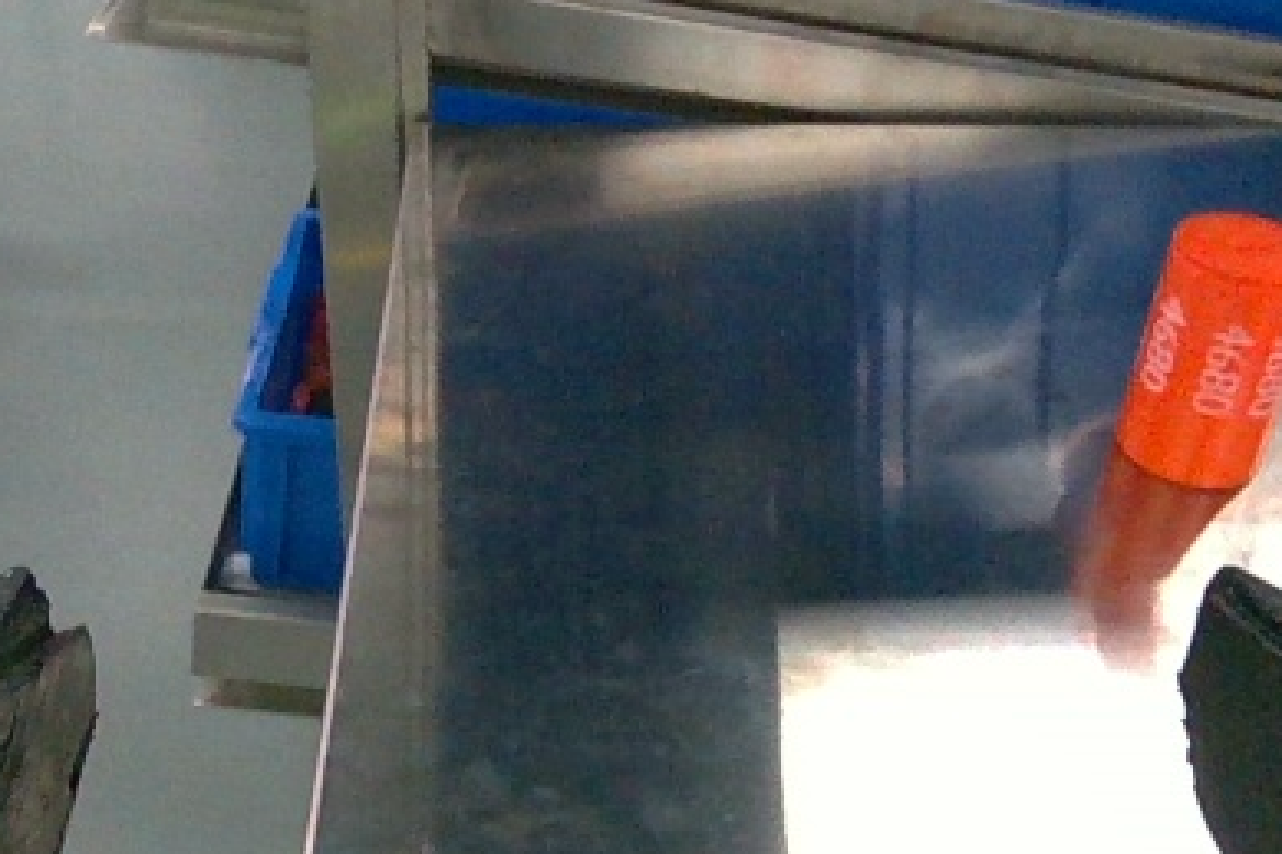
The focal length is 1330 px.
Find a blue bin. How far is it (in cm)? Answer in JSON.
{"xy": [291, 446], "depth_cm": 97.6}
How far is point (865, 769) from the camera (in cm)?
34.6
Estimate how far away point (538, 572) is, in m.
0.413
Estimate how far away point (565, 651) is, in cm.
38.3
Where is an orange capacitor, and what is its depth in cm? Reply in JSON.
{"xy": [1244, 281], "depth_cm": 41.4}
